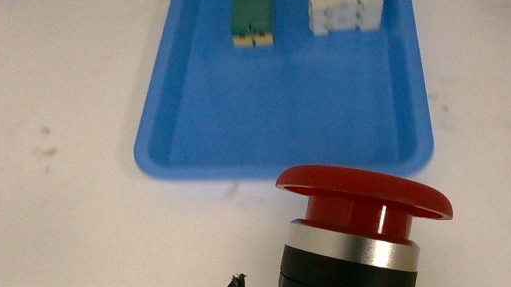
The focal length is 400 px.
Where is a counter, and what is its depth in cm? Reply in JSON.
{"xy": [56, 202], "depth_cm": 38.6}
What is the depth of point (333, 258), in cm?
7.8
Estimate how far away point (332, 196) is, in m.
0.082
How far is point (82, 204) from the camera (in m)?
0.381
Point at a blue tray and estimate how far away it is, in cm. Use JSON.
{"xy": [286, 137], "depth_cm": 39.0}
